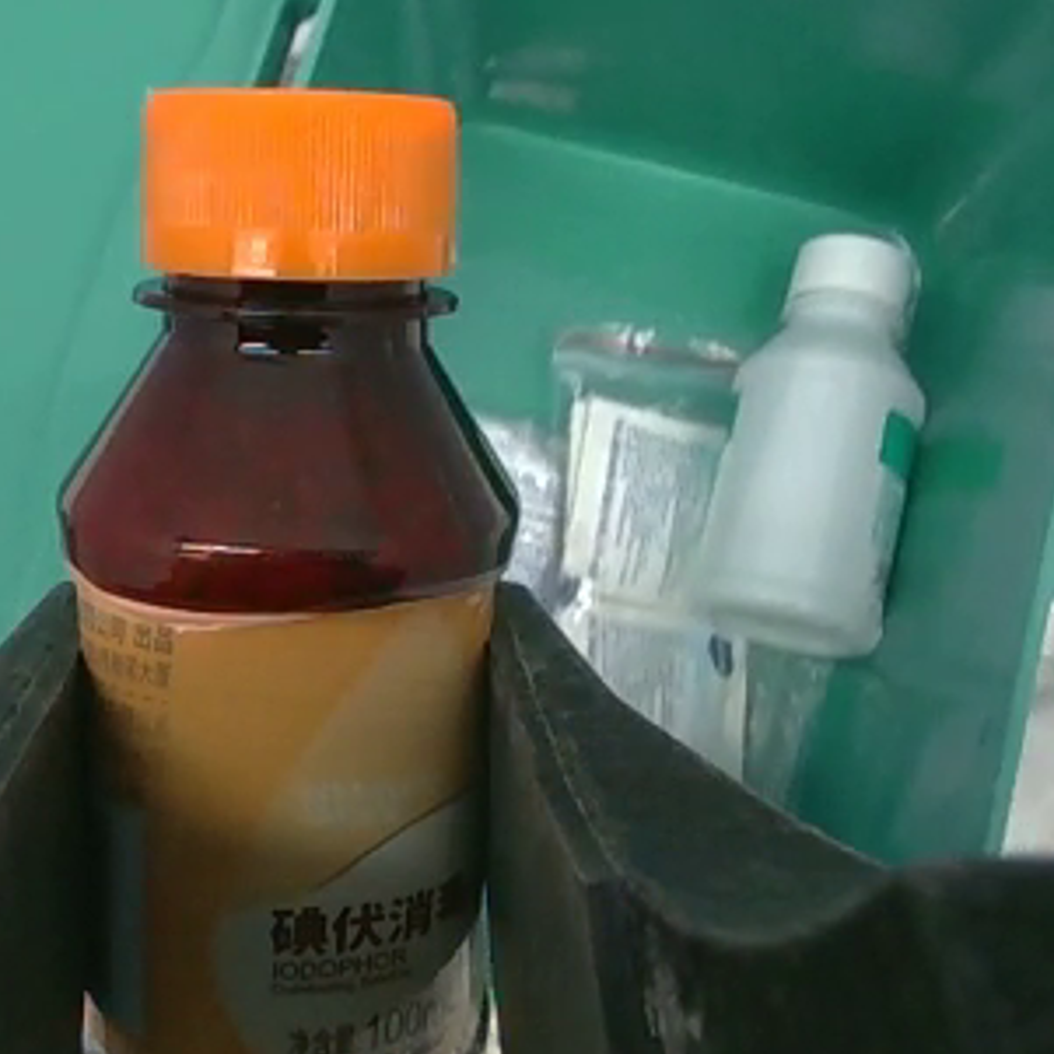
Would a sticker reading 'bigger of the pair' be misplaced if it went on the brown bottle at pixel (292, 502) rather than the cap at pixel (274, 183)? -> no
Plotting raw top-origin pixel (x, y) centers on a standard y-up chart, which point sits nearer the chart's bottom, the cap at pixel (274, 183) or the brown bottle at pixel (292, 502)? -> the cap
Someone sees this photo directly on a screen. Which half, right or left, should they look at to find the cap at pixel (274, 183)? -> left
